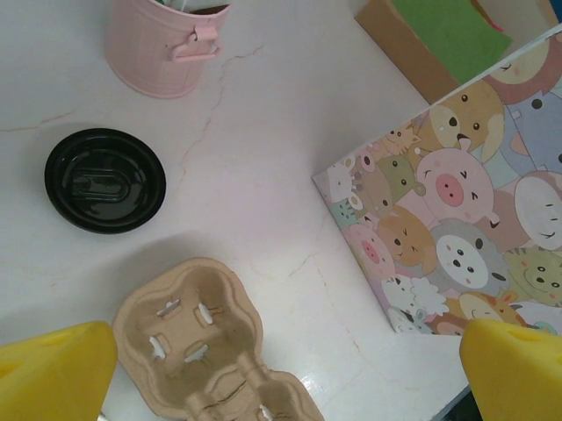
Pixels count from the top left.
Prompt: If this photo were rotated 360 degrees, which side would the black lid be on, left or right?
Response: Left.

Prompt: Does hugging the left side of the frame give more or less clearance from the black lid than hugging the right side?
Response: Less.

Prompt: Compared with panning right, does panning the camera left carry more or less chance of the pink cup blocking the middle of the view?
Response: More.

